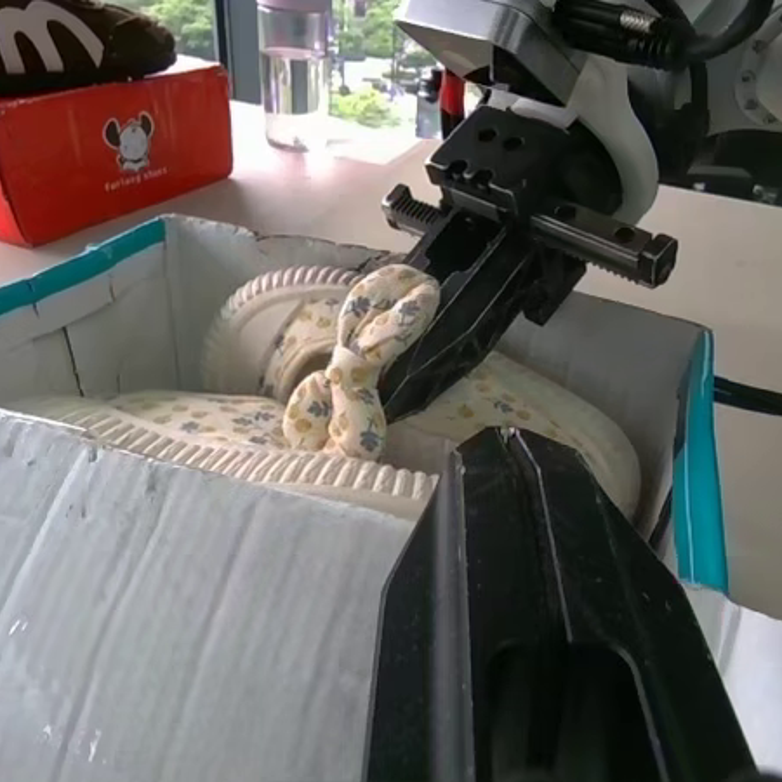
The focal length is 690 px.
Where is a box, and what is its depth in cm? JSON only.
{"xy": [30, 169], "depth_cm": 41.6}
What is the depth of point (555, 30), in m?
0.172
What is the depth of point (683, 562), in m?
0.146
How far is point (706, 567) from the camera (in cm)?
14.0
